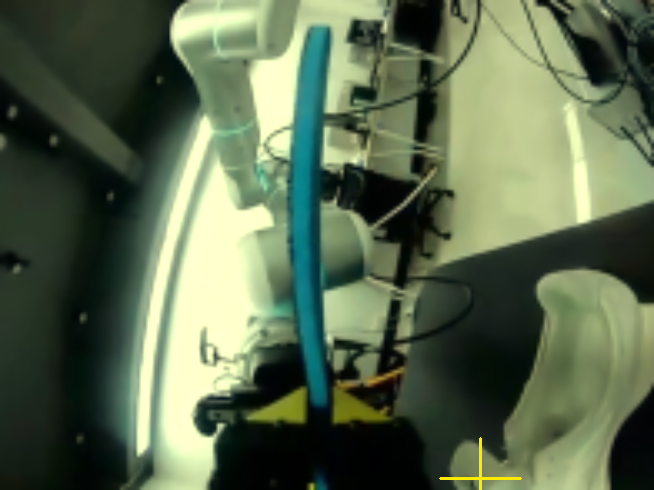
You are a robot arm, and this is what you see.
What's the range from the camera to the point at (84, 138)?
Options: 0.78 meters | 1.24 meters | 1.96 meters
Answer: 1.96 meters
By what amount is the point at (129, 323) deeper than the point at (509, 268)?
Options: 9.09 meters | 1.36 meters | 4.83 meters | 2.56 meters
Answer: 2.56 meters
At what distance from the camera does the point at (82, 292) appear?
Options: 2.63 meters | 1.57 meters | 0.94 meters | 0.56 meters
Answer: 2.63 meters
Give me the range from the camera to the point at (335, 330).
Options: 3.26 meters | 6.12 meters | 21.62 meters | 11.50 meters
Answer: 3.26 meters
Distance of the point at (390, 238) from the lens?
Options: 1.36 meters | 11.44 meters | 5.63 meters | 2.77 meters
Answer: 2.77 meters
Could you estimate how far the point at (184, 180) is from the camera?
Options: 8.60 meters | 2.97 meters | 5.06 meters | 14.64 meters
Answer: 2.97 meters
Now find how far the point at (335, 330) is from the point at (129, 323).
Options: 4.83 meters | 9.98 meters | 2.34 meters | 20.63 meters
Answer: 2.34 meters
